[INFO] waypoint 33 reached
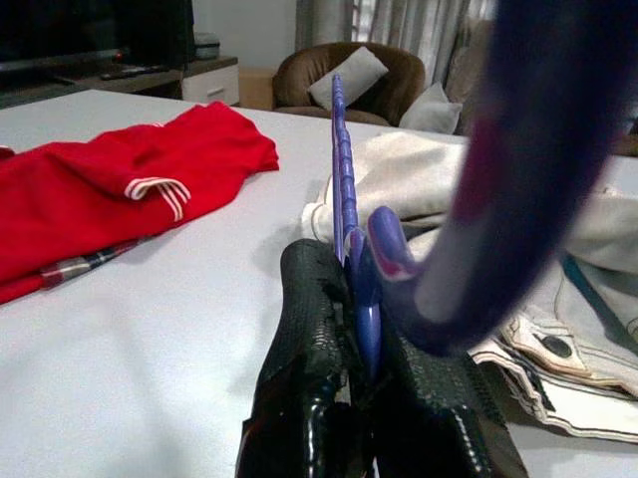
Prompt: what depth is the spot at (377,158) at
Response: 43.6 cm

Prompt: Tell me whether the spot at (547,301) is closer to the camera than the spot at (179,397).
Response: no

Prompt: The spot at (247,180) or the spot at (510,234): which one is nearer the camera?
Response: the spot at (510,234)

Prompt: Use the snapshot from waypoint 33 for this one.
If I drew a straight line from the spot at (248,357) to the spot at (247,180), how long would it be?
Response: 26.3 cm

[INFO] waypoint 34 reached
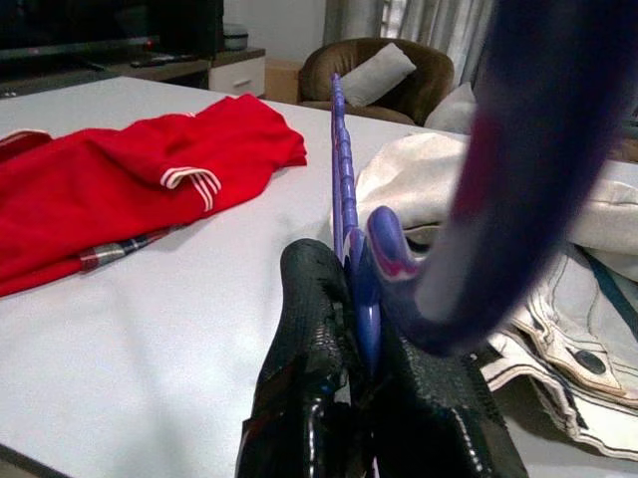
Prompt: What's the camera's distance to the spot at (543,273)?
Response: 6.7 cm

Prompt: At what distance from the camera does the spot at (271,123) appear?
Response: 50.6 cm

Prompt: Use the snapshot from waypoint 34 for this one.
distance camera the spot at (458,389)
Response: 6.5 cm

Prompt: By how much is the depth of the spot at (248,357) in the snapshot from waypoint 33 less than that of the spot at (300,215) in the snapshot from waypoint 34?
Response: 15.4 cm

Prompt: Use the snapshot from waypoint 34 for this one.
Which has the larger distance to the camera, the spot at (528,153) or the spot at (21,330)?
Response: the spot at (21,330)

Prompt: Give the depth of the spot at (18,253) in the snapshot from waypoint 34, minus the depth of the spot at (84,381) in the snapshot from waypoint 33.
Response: 5.0 cm

